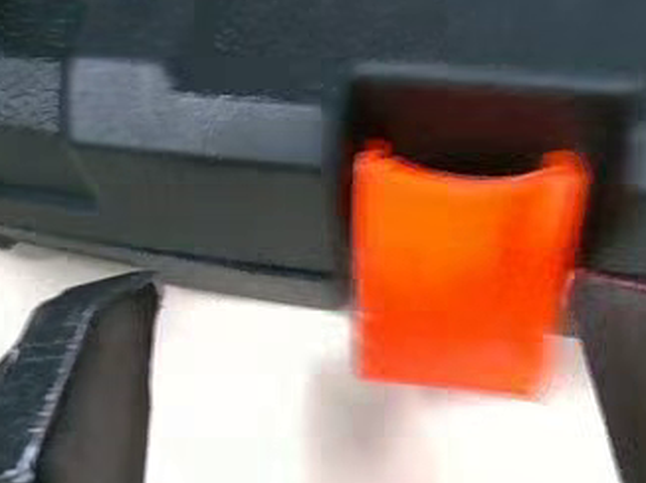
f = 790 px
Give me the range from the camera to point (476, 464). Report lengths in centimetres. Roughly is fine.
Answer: 13 cm.
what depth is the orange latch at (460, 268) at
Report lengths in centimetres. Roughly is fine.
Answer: 11 cm.
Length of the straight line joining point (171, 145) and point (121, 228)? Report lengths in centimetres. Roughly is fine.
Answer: 3 cm.
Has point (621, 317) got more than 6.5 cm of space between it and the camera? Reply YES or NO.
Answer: YES.
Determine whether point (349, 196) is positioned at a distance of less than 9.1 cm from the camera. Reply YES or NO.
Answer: NO.
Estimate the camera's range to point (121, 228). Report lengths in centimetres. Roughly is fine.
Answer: 13 cm.
